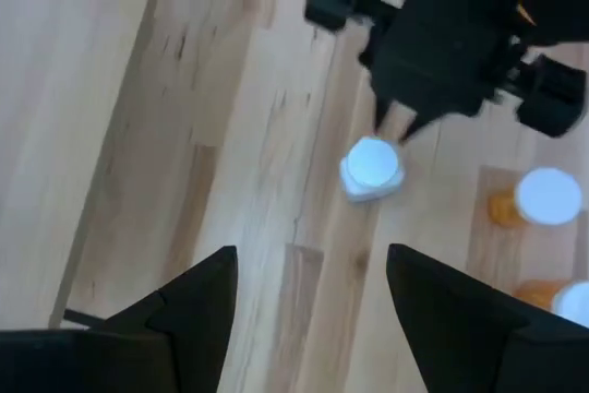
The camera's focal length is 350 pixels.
Suppose the white bottle at 371,170 is pushed on its right side, camera view. Does it slide toward the cap at 549,190?
(A) yes
(B) no
Answer: B
Dragging a cursor across the photo from the left edge to the right edge, which would it pass first, the cap at 549,190 or the white bottle at 371,170?
(A) the cap
(B) the white bottle
Answer: B
